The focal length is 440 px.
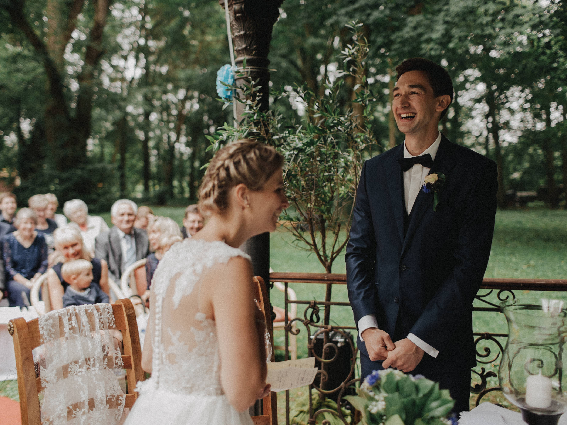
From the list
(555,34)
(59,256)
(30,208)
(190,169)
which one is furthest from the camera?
(190,169)

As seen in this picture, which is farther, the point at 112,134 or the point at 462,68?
the point at 112,134

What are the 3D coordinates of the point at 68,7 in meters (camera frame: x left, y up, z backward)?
(6.17, 5.90, -12.43)

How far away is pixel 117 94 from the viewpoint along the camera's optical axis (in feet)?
45.7

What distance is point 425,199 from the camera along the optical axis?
181 cm

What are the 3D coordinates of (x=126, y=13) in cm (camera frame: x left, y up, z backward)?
(552, 701, -1529)

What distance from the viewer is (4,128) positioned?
12485 mm

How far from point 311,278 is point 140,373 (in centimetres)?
107

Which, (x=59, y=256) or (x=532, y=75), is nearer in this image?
(x=59, y=256)

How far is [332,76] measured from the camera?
32.7 ft

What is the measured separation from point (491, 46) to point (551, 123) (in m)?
5.51

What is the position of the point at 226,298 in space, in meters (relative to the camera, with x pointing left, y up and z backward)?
(0.15, -0.22, -1.11)

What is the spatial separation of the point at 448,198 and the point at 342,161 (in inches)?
51.0

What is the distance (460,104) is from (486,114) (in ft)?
3.47

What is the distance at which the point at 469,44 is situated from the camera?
29.2ft

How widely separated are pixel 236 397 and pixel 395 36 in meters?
9.32

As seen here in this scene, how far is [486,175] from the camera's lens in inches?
71.4

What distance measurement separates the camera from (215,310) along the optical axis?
3.70 feet

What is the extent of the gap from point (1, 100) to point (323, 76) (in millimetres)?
12200

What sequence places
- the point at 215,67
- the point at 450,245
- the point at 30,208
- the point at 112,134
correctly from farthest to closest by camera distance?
the point at 112,134, the point at 215,67, the point at 30,208, the point at 450,245

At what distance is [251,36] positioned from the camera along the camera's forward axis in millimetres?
2387

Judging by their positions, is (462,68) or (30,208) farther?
(462,68)

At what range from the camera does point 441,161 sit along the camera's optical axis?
1.86 meters
